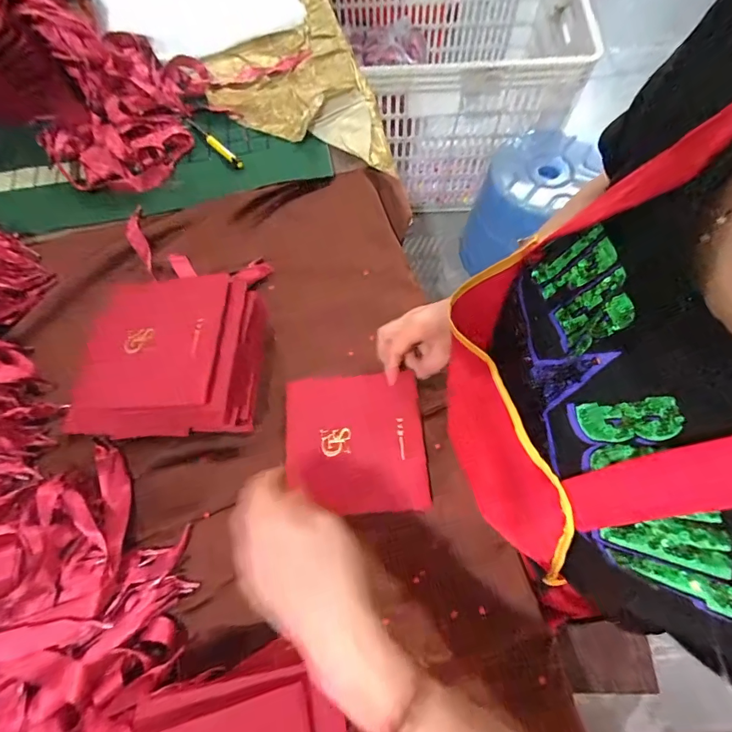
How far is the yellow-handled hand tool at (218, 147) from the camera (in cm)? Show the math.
Edges: (187, 119), (242, 169)
True size across the line of sight ≈ 10.7 cm
Size in the image = √((242 − 187)² + (169 − 119)²) = 74 px
Focal length ≈ 370 px
Distance = focal length × true size ÷ size in the image = 370 × 10.7 ÷ 74 = 53.5 cm
